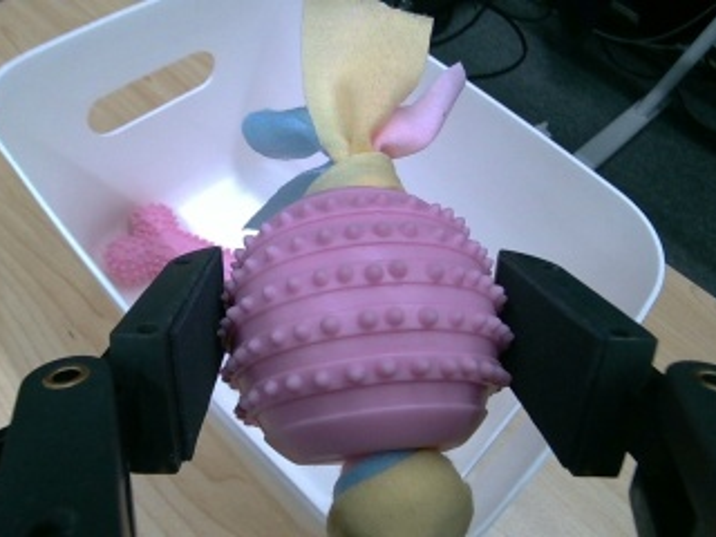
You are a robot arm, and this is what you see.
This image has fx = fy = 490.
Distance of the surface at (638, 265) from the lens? From where the picture was taken, the surface at (638, 265) is about 21.1 cm away.
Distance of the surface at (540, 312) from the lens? From where the picture was taken, the surface at (540, 312) is about 8.6 cm away.
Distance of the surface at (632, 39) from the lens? From where the picture was taken, the surface at (632, 39) is about 167.1 cm away.
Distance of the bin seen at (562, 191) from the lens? From where the picture was taken, the bin seen at (562, 191) is about 23.3 cm away.
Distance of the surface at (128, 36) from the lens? From where the picture was taken, the surface at (128, 36) is about 23.3 cm away.
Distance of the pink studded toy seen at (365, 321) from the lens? From where the picture was taken, the pink studded toy seen at (365, 321) is about 7.4 cm away.
